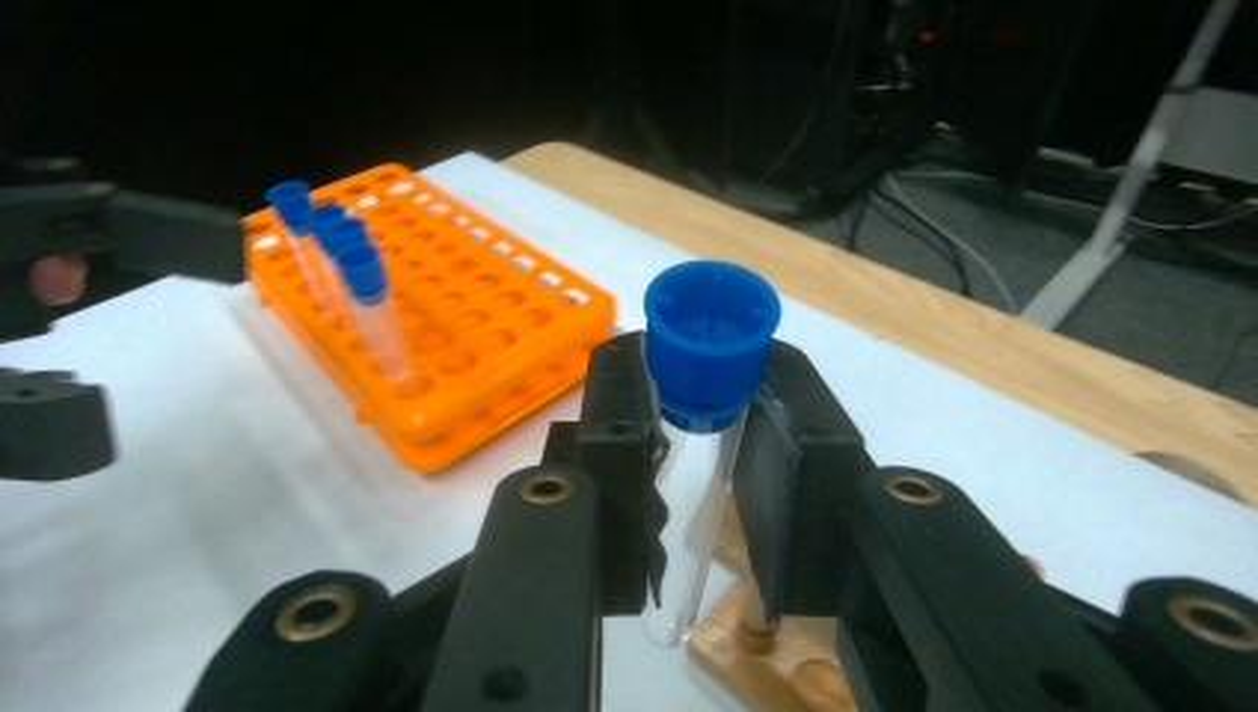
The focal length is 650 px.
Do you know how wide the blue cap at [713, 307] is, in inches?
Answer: 0.6 inches
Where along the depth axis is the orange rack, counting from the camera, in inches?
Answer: 12.5 inches
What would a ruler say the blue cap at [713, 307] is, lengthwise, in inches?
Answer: 0.8 inches
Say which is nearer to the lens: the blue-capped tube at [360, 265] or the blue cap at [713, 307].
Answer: the blue cap
